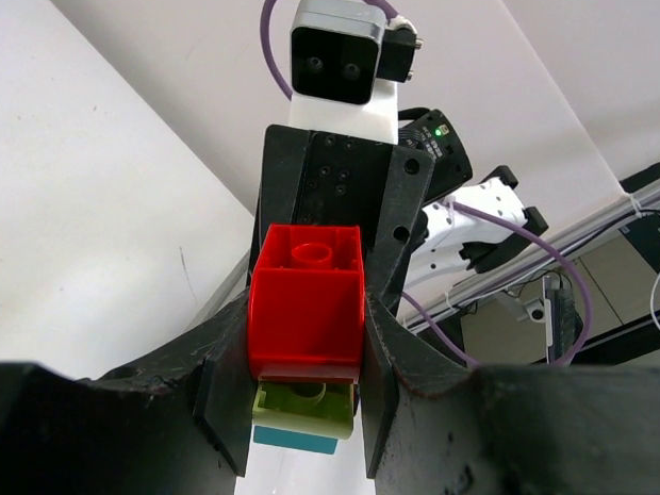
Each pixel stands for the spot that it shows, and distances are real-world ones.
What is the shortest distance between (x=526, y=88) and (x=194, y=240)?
582 millimetres

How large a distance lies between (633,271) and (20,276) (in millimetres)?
3784

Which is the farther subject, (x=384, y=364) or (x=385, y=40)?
(x=385, y=40)

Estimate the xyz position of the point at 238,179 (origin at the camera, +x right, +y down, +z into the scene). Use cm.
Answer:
(-18.4, -13.7, 84.4)

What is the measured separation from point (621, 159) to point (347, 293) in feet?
2.50

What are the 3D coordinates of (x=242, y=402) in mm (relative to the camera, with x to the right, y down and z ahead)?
(-24, 42, 113)

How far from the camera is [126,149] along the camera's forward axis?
2.152 ft

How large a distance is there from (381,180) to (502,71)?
0.57 m

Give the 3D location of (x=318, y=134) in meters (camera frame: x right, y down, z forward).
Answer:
(-0.006, -0.056, 0.209)

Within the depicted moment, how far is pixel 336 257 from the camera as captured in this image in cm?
14.2

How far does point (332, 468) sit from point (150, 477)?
2.079 feet

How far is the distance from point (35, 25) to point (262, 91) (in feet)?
1.20

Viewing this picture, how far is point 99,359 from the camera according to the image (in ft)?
1.47

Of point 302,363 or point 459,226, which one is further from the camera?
point 459,226

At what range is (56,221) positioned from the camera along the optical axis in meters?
0.50

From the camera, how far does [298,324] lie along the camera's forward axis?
0.12 metres

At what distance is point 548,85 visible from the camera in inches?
26.00

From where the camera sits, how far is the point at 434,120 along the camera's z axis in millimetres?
289

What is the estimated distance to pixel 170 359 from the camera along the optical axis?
0.270 ft

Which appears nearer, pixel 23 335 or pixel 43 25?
pixel 23 335

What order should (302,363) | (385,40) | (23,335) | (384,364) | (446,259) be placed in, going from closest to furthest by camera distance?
(384,364)
(302,363)
(385,40)
(23,335)
(446,259)

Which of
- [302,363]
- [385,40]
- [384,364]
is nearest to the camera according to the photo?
[384,364]

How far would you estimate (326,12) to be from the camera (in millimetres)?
188
